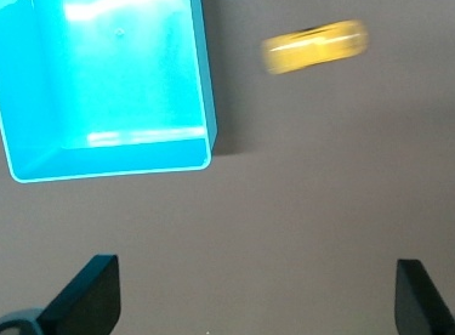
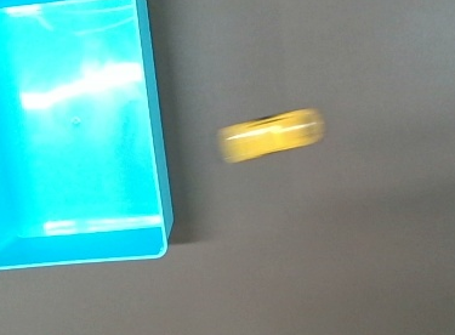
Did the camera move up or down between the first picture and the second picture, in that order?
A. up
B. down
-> A
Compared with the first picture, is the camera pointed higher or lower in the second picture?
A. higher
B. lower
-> A
